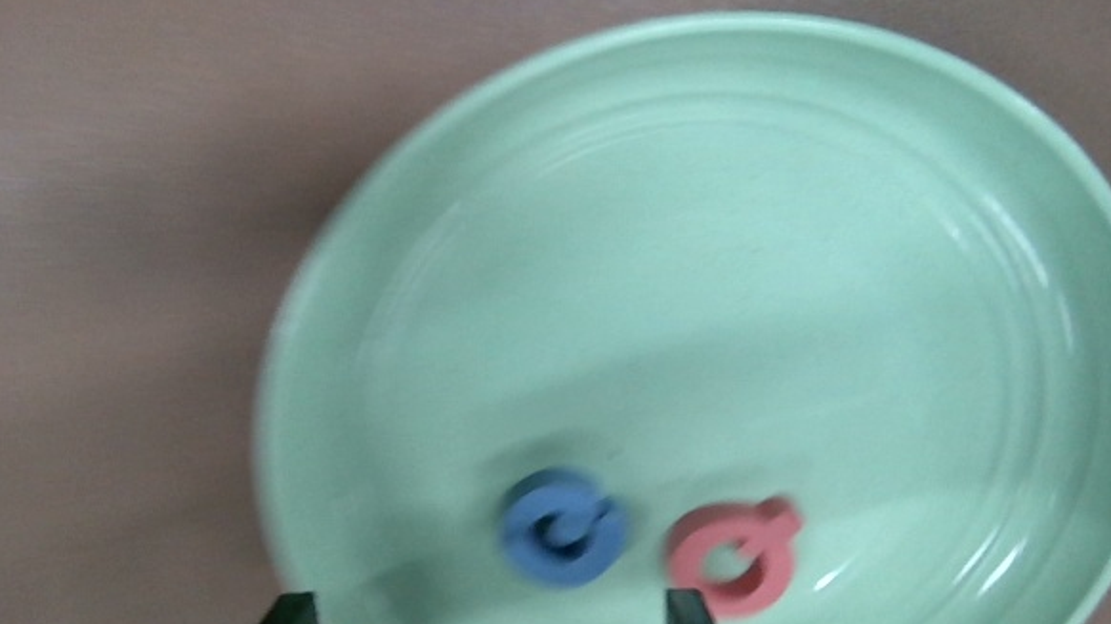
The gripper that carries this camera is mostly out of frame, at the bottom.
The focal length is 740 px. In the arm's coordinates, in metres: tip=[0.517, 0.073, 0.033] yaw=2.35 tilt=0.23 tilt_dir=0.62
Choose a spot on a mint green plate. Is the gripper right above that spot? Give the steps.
Mint green plate: pixel (840, 229)
Going straight down, the gripper lands at: (499, 542)
Error right in the picture ≈ 0.079 m
Error up in the picture ≈ 0.080 m
Picture right, in the arm's axes = (cos(yaw), sin(yaw)) = (cos(2.35), sin(2.35)) = (-0.703, 0.711)
Picture up, in the arm's axes = (-sin(yaw), cos(yaw)) = (-0.711, -0.703)
Move = error right × picture right + error up × picture up = 0.079 × (-0.703, 0.711) + 0.080 × (-0.711, -0.703) = (-0.112, 0.000) m
New position = tip + move = (0.517, 0.073) + (-0.112, 0.000) = (0.405, 0.073) m
Distance to move = √((-0.112)² + 0.000²) = 0.112 m
Lined up (within 0.02 m)? 0.112 ≥ 0.02, so no
